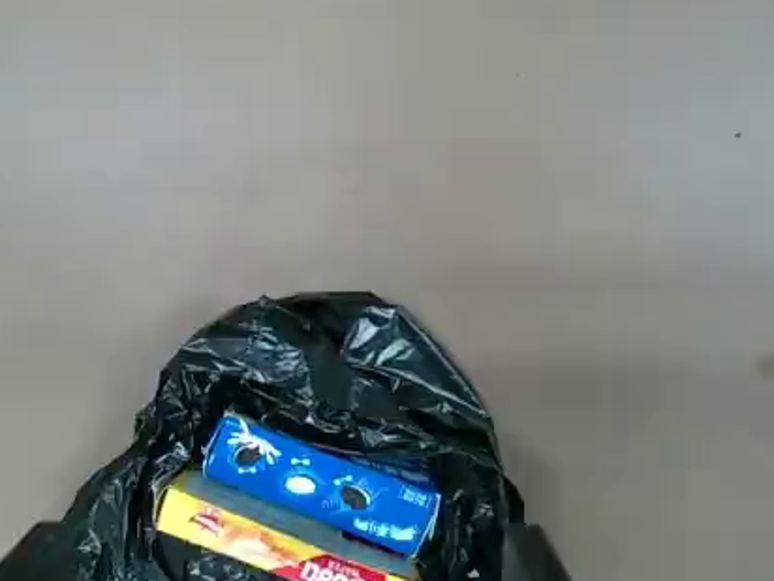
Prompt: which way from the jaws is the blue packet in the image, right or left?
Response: Right.

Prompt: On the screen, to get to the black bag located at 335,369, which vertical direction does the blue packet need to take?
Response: Up.

